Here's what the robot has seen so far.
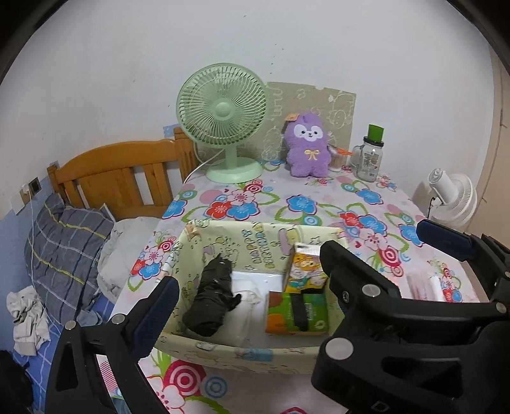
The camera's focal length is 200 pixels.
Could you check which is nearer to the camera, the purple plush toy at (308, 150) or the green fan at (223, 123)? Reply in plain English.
The green fan is nearer.

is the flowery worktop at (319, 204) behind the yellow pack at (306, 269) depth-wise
yes

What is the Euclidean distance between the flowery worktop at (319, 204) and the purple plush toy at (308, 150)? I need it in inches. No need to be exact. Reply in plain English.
It's about 7 inches.

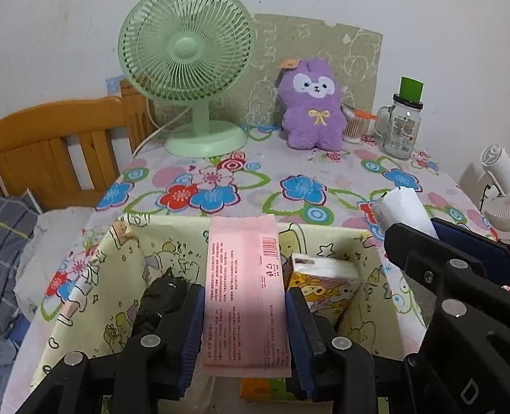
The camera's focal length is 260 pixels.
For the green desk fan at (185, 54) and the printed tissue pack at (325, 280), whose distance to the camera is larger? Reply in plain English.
The farther one is the green desk fan.

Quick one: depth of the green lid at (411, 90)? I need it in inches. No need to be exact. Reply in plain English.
Roughly 18 inches.

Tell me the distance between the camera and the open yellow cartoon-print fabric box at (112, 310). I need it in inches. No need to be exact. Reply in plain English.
Estimated at 6 inches.

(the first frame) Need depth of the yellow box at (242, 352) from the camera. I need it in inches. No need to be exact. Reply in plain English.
The depth is 5 inches.

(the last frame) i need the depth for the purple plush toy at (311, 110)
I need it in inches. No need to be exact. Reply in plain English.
Maybe 19 inches.

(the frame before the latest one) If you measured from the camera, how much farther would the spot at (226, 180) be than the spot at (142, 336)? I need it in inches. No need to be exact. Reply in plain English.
19 inches farther.

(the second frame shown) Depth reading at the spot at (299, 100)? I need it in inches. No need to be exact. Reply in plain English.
Roughly 20 inches from the viewpoint.

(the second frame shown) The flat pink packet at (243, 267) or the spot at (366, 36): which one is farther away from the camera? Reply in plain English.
The more distant is the spot at (366, 36).

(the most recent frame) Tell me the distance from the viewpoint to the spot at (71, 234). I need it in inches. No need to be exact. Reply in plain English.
About 16 inches.

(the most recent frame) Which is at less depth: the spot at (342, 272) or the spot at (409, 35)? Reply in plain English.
The spot at (342, 272) is closest.

